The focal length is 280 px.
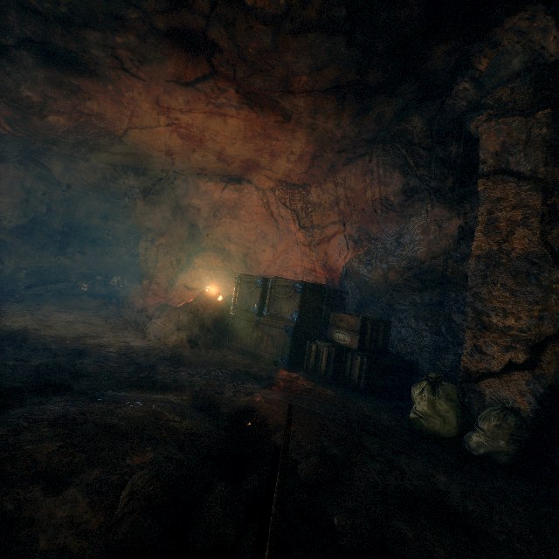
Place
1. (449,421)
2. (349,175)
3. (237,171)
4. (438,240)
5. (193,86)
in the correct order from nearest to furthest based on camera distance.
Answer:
(449,421) → (193,86) → (438,240) → (349,175) → (237,171)

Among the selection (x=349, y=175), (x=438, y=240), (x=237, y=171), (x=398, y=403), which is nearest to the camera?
(x=398, y=403)

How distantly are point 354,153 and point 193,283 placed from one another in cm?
712

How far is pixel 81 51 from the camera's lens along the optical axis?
15.3 ft

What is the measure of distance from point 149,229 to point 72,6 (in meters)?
7.55

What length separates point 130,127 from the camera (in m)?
6.79

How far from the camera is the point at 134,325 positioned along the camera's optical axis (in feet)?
25.5

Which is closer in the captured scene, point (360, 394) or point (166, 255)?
point (360, 394)

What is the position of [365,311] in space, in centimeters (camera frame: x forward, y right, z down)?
(782, 241, 89)

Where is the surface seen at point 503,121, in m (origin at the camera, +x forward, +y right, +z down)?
(3.52, 2.82, -1.99)

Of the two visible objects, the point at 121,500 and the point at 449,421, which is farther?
the point at 449,421

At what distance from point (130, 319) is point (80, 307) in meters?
2.63

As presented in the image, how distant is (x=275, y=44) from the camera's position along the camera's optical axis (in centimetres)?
389

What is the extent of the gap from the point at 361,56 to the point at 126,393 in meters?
5.49

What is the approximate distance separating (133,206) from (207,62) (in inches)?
303

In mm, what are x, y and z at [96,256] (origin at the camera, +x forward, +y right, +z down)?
(16094, -10536, -1333)

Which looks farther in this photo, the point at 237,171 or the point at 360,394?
the point at 237,171

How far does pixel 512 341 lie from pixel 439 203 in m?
3.20

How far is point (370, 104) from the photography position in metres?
4.92

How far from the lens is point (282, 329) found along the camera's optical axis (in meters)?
5.78

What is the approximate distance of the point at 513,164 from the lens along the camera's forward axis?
3416mm

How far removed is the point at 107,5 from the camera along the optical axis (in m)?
3.85

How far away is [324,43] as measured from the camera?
3744mm
